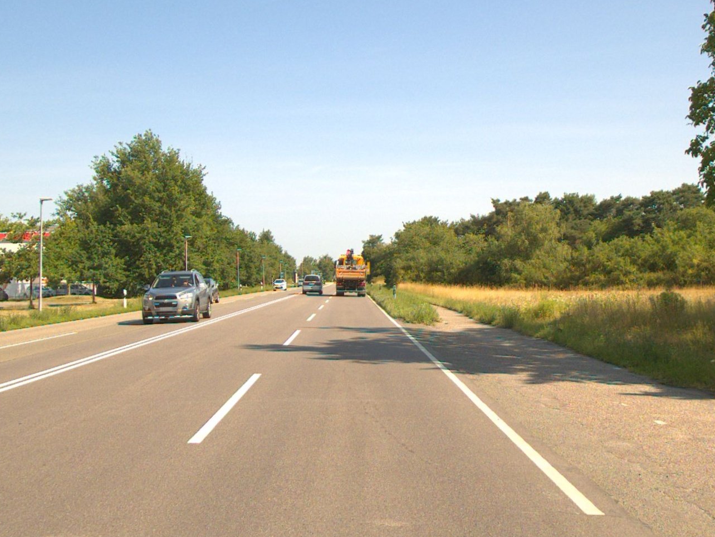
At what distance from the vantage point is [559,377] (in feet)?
48.9

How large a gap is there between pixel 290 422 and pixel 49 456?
2759mm

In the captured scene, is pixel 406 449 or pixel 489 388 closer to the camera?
pixel 406 449

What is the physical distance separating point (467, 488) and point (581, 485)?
0.96 m

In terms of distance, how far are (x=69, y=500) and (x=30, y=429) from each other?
302cm

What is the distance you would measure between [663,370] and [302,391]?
23.4 feet

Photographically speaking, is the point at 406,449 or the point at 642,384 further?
the point at 642,384

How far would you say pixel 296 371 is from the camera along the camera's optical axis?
580 inches

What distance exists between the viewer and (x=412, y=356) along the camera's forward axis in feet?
58.9

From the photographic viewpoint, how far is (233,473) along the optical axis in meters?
7.10

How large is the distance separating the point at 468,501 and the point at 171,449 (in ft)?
9.95

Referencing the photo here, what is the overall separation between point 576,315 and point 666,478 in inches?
730

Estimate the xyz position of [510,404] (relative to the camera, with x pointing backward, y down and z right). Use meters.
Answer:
(-11.27, 1.63, 1.92)

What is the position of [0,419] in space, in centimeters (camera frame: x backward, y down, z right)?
(-957, 152, -379)

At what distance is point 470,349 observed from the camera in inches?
787

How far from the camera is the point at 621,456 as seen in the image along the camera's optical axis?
323 inches

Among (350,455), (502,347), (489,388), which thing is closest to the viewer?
(350,455)

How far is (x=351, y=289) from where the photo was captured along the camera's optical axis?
75081 millimetres

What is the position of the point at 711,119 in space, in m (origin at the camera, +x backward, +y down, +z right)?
(-21.25, -3.35, 8.38)

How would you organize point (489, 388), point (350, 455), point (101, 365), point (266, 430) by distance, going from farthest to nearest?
1. point (101, 365)
2. point (489, 388)
3. point (266, 430)
4. point (350, 455)

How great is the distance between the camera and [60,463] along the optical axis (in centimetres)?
745

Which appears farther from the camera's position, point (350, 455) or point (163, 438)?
point (163, 438)

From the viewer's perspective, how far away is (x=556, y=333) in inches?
889
